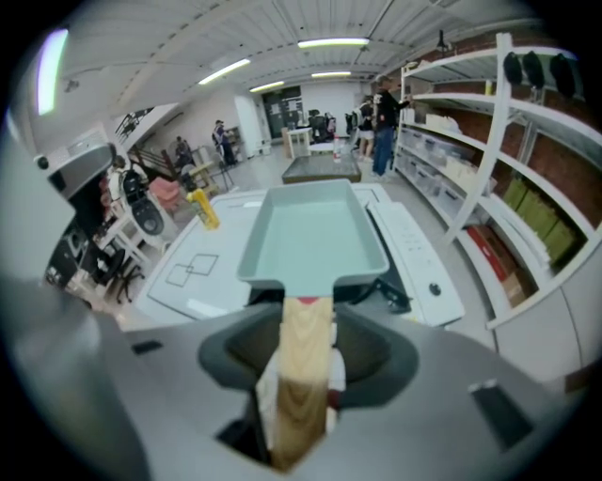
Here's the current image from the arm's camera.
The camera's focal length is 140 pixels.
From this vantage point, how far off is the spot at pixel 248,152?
~489.6cm
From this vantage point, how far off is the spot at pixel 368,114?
~233.4cm
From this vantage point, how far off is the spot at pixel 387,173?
~245.1cm
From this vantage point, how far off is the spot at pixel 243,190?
~283.1cm
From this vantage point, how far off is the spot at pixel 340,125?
~514.0cm
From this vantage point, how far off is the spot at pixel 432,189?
~136.5cm
